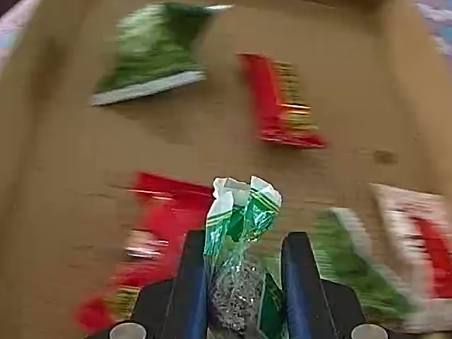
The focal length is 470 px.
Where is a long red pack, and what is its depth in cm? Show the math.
Position in the image: (280, 104)
Edges: (253, 113), (299, 94)
Apparent span = sqrt((299 - 253)**2 + (113 - 94)**2) = 50 px
Real span ~ 2.3 cm
Depth = focal length * real span / apparent span = 470 * 2.3 / 50 = 21.6 cm
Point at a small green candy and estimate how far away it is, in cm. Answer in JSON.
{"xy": [247, 285], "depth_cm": 10.9}
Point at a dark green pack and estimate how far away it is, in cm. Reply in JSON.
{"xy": [353, 267], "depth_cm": 15.2}
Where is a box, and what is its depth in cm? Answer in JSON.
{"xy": [425, 55], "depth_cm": 25.0}
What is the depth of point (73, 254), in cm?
16.2
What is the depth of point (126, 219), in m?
0.177
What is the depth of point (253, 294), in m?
0.109
